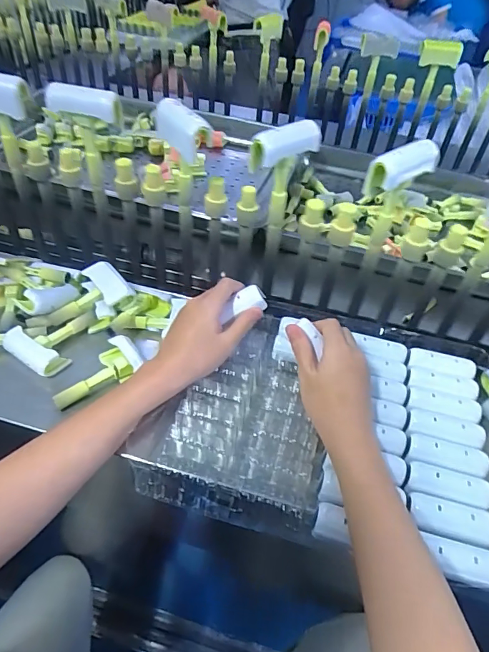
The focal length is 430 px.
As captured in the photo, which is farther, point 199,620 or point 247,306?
point 199,620

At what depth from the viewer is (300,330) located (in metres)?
0.447

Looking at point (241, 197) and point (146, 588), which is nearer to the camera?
point (241, 197)

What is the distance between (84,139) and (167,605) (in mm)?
1007

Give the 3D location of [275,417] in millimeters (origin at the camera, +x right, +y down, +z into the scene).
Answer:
(33, 97, 461)

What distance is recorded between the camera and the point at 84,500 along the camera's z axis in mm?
552

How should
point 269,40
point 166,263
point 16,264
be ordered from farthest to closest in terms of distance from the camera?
point 269,40, point 166,263, point 16,264

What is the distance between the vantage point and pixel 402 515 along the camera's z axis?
336mm

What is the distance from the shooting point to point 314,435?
44.4cm

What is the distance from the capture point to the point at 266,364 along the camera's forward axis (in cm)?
53.6

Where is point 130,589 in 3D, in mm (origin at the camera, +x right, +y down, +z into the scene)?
(-269, 620, 1019)

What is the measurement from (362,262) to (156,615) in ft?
2.993

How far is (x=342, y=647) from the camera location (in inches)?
20.00

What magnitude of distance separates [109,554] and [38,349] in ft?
1.232

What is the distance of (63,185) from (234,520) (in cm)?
42.2

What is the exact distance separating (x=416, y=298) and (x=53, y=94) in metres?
0.560

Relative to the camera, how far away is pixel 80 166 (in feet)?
1.605

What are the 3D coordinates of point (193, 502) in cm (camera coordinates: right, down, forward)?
(-4.8, 16.7, 40.7)

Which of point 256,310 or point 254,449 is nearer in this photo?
point 254,449

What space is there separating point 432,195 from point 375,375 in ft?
1.853

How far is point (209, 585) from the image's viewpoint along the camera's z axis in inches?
40.01

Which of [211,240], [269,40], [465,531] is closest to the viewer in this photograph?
[465,531]

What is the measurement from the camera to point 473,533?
380 millimetres
